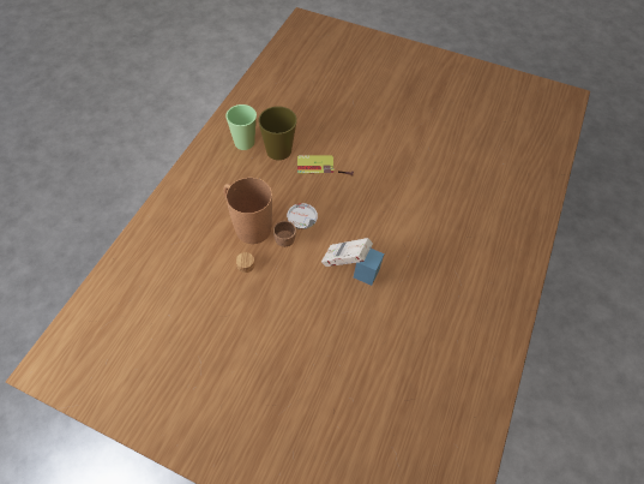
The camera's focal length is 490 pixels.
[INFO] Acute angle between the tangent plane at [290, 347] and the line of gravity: 90 degrees
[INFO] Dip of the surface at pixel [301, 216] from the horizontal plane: 0 degrees
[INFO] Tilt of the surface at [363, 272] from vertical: 1 degree
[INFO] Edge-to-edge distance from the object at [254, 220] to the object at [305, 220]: 38 mm
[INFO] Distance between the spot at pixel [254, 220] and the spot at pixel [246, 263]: 95 mm
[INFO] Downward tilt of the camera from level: 57 degrees
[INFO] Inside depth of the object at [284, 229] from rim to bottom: 31 mm
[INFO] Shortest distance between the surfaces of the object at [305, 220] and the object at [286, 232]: 11 mm
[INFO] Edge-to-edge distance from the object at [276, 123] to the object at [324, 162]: 18 mm
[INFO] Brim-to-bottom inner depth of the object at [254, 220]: 113 mm
